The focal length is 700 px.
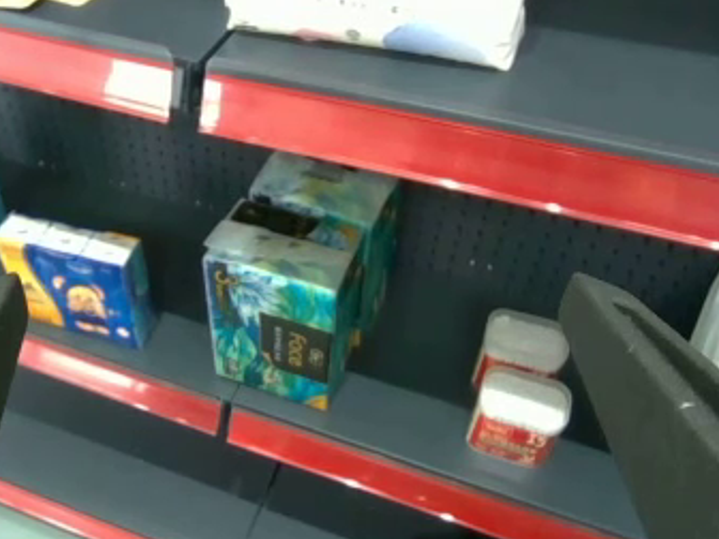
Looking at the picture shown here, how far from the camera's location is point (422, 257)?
2.834 ft

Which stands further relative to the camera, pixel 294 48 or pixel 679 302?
pixel 679 302

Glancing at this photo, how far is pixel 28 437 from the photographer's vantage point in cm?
99.0

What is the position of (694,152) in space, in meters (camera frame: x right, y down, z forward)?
(0.180, -0.062, 0.427)

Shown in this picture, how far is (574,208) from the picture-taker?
442 millimetres

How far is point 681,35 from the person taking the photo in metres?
0.539

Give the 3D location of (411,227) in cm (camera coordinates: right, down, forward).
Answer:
(5.7, -4.6, 84.2)

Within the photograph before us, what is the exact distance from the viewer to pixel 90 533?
930 mm

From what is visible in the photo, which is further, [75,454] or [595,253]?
[75,454]

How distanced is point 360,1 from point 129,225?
50.8 centimetres

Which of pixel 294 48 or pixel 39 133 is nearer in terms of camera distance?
pixel 294 48

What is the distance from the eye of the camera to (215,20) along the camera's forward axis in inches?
19.93

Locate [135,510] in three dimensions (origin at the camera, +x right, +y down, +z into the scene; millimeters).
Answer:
(-314, 340, 944)

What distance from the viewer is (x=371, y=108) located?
1.468 feet

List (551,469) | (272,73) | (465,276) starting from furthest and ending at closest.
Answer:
(465,276)
(551,469)
(272,73)

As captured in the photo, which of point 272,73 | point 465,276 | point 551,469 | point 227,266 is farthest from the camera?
point 465,276

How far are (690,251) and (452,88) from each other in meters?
0.408

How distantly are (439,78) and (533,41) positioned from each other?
0.087 m

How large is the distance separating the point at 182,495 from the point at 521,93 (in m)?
0.757

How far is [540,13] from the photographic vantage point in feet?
1.805

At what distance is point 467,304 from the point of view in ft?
2.801

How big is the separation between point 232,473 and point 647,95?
77.1cm

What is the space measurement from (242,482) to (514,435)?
475 mm
